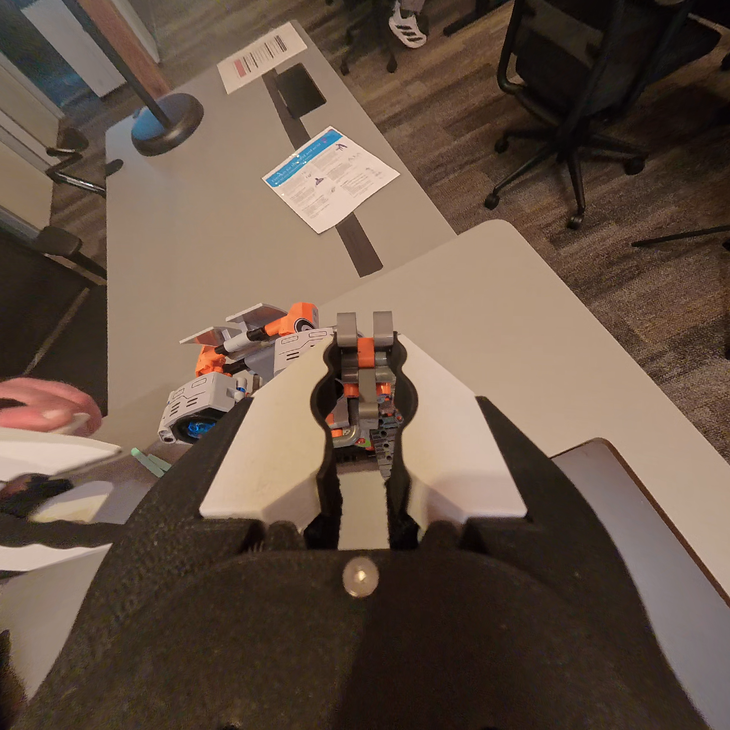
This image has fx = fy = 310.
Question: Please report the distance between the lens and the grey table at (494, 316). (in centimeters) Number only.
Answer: 33.8

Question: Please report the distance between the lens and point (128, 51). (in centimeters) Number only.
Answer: 242.5

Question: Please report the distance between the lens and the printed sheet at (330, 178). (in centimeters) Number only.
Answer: 69.4

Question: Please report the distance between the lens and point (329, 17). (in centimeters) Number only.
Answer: 266.8

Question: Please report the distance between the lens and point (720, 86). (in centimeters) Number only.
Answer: 146.3

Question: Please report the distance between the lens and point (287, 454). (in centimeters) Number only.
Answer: 7.5

